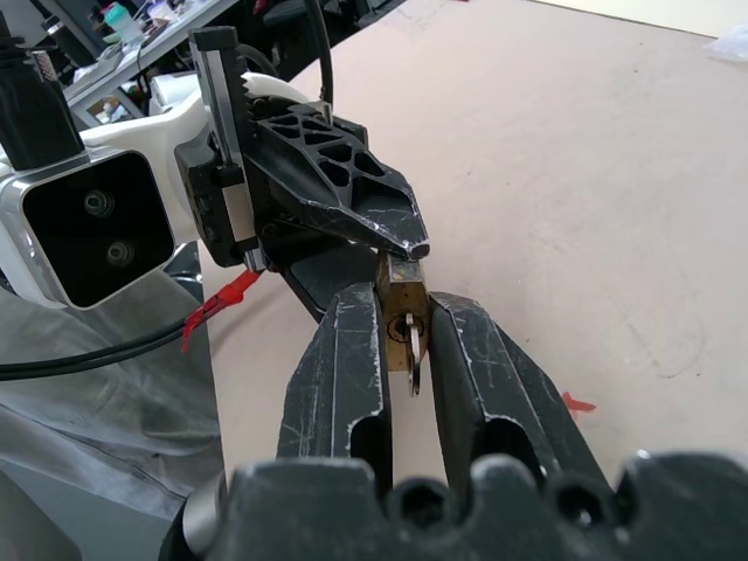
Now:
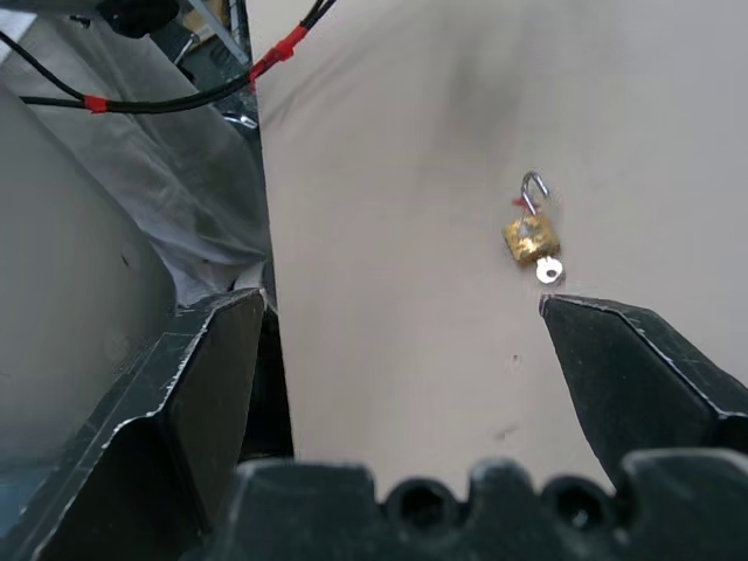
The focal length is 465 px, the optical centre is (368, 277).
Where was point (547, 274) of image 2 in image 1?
hidden
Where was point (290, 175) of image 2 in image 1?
[243, 386]
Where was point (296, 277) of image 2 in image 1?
hidden
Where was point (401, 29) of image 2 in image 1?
hidden
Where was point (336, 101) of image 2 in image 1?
hidden
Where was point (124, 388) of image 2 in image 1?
on the gripper
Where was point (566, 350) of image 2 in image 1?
on the gripper
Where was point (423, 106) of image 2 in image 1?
hidden
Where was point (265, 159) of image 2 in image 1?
[211, 365]
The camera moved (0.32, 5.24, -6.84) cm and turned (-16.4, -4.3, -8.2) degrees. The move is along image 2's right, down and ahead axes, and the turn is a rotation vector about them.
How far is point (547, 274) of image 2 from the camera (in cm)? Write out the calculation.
Same point in image 1: hidden, so can't triangulate
Depth by eye ≈ 22.9 cm
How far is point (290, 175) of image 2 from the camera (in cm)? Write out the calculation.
Same point in image 1: (243, 386)
Lens distortion: small
Corrected for the turn = (243, 386) rotated by (16.4, 4.3, 8.2) degrees = (278, 235)
Parallax in y = 235 - 175 = 60 px
Pixels from centre = 235 - 277 = -42 px
Depth = (focal length · move down - pixels from centre · move ahead) / parallax = (465 · 5.24 - (-42) · (-6.84)) / 60 = (2436.6 - 287.28) / 60 = 2149.32 / 60 = 35.8 cm
